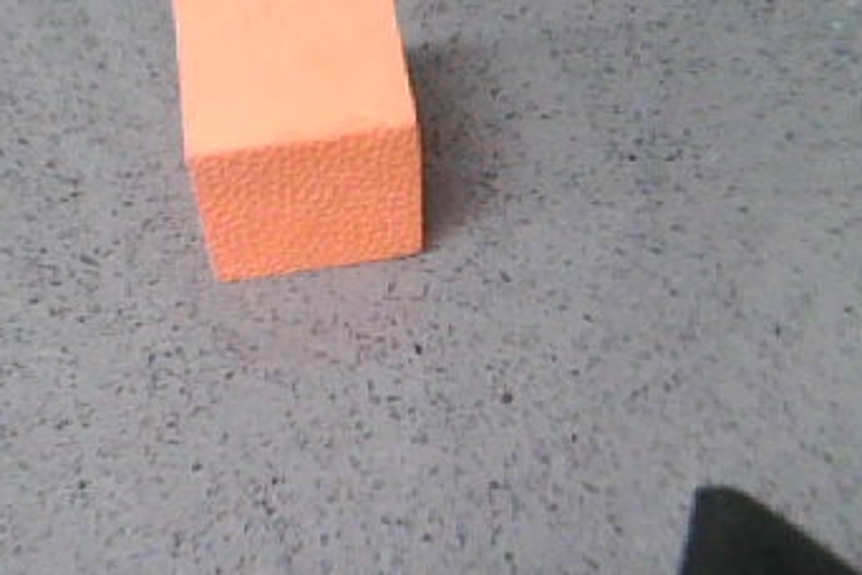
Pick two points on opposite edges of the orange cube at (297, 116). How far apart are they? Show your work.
Actual span: about 5.7 cm
Endpoints: (184, 132), (411, 100)
Span in the image = sqrt((411 - 184)^2 + (132 - 100)^2) = 229 px
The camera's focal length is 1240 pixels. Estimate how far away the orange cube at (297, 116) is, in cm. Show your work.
Distance = focal length * actual span / span in the image = 1240 * 5.7 / 229 = 30.9 cm
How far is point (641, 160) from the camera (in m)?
0.363
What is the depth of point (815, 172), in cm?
35.4
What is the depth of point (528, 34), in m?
0.393
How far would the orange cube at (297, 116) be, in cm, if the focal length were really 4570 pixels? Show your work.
Distance = focal length * actual span / span in the image = 4570 * 5.7 / 229 = 113.8 cm
